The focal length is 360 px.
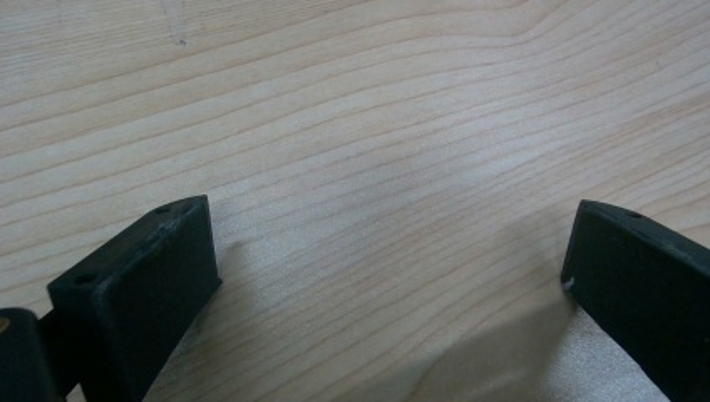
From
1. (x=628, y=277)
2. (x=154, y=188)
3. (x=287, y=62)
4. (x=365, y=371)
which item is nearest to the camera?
(x=628, y=277)

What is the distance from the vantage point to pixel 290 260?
10.3 centimetres

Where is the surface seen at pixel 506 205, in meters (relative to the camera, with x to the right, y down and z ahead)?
(0.046, 0.001, 0.111)

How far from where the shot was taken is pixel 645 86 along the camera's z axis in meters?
0.13

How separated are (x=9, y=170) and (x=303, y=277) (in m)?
0.10

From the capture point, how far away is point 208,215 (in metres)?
0.09

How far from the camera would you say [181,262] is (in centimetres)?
7.4

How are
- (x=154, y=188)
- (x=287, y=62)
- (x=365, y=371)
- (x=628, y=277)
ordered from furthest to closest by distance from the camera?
(x=287, y=62) > (x=154, y=188) > (x=365, y=371) > (x=628, y=277)

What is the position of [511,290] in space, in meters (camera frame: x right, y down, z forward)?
(0.043, 0.025, 0.100)

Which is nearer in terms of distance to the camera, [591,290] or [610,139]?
[591,290]

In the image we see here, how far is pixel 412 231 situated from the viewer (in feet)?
0.35

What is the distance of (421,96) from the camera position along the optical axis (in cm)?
12.7

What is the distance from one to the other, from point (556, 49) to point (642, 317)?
0.352ft

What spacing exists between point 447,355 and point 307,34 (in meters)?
0.12

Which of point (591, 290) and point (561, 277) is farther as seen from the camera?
point (561, 277)

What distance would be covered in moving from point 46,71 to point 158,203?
7.4 centimetres

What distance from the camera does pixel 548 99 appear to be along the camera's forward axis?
0.13 metres

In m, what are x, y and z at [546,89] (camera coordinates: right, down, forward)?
(0.068, -0.040, 0.129)

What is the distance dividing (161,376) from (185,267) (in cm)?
3.7

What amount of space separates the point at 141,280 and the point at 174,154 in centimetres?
6.5

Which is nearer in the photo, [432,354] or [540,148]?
[432,354]

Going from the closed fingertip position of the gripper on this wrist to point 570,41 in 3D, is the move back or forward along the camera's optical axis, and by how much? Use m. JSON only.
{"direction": "forward", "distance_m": 0.024}

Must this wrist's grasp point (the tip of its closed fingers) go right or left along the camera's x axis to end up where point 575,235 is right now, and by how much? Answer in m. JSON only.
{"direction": "right", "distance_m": 0.041}

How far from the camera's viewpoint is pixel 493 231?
10.7cm

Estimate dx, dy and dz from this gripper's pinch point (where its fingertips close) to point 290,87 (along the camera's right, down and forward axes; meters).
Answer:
(-0.032, -0.047, 0.015)

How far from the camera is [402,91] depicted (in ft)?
0.42

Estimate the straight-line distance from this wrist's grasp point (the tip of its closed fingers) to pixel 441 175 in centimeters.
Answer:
2.4
